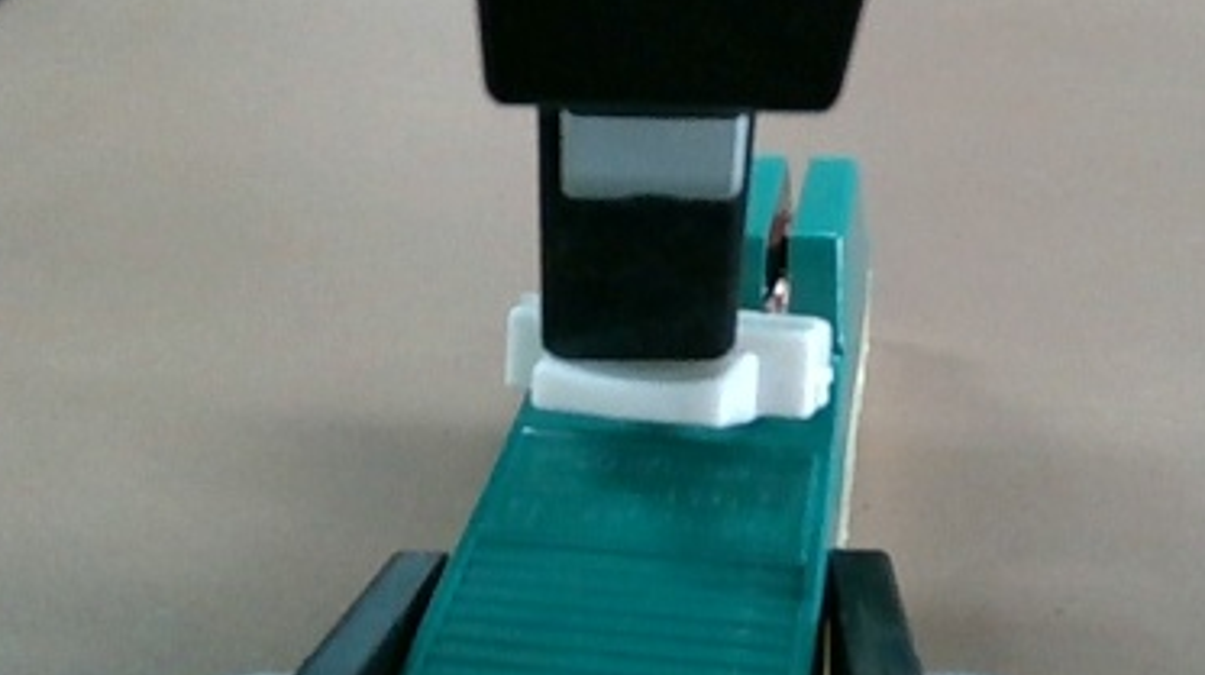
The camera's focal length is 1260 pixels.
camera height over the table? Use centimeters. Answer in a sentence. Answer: The camera is at 13.2 cm.
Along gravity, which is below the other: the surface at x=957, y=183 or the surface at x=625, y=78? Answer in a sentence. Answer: The surface at x=957, y=183 is lower.
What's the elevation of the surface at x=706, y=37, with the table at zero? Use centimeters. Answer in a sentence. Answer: It's 9.0 cm up.
